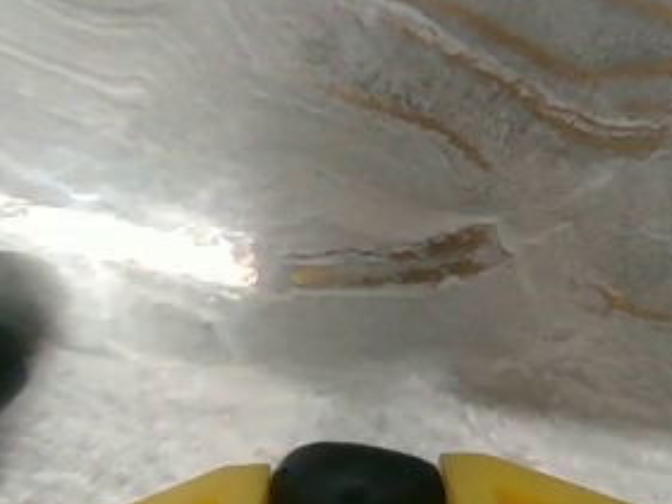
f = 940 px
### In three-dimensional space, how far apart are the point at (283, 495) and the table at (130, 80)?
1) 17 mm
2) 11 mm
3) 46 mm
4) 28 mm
3

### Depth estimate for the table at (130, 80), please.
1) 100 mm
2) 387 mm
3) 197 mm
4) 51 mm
1

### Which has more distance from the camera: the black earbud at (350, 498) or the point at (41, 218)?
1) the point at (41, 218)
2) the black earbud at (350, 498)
1

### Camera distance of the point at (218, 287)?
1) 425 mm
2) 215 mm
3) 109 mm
3

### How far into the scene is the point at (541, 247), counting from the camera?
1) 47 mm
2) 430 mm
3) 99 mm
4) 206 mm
3

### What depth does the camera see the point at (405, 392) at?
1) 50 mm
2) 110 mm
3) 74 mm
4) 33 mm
2

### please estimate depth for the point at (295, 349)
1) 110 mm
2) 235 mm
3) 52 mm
1

